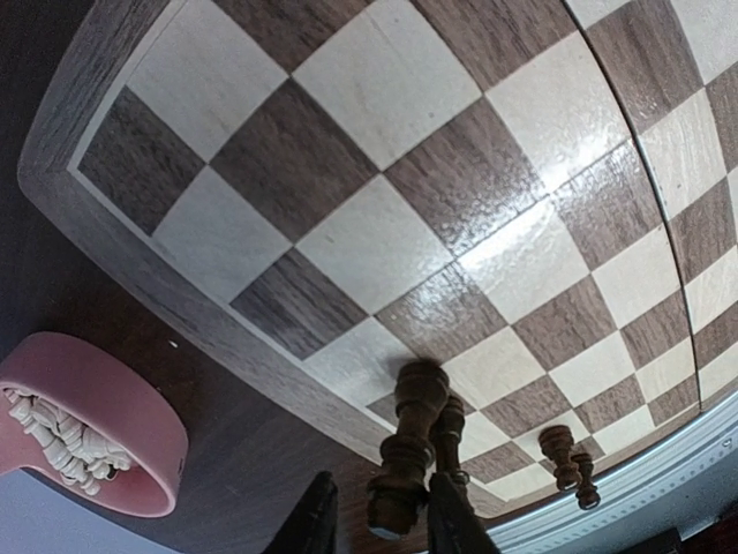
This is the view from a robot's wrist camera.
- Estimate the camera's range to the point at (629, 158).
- 83 millimeters
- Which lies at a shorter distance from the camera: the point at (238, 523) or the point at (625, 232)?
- The point at (625, 232)
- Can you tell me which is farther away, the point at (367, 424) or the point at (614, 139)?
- The point at (367, 424)
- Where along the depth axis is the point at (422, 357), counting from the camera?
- 122 millimeters
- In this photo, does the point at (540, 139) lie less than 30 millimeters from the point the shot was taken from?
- Nope
